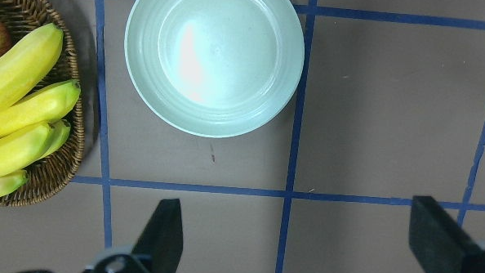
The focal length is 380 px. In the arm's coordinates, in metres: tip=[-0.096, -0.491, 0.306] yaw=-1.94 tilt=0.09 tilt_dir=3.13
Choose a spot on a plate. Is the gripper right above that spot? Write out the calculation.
Plate: pixel (214, 47)
Spot straight below the gripper: (274, 72)
Gap right in the image ≈ -0.069 m
Gap up in the image ≈ 0.030 m
Image right, in the arm's axes = (cos(yaw), sin(yaw)) = (cos(-1.94), sin(-1.94)) = (-0.361, -0.933)
Image up, in the arm's axes = (-sin(yaw), cos(yaw)) = (0.933, -0.361)
Move = gap right * image right + gap up * image up = -0.069 * (-0.361, -0.933) + 0.030 * (0.933, -0.361) = (0.053, 0.054) m
New position = tip + move = (-0.096, -0.491) + (0.053, 0.054) = (-0.043, -0.437) m
Length of the move = sqrt(0.053^2 + 0.054^2) = 0.076 m
Lined up (within 0.02 m)? 0.076 >= 0.02, so no
